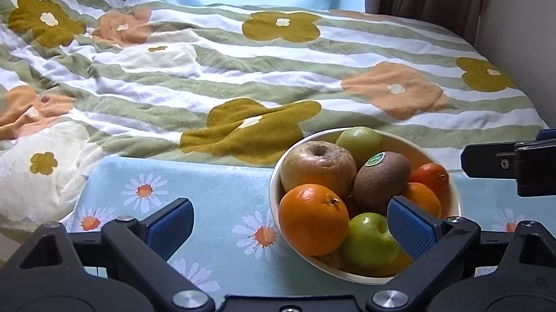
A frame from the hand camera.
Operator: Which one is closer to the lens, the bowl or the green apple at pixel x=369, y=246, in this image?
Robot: green apple
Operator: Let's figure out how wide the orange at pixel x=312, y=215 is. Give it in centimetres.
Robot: 6.1
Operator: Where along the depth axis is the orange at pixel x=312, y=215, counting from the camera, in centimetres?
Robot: 25.6
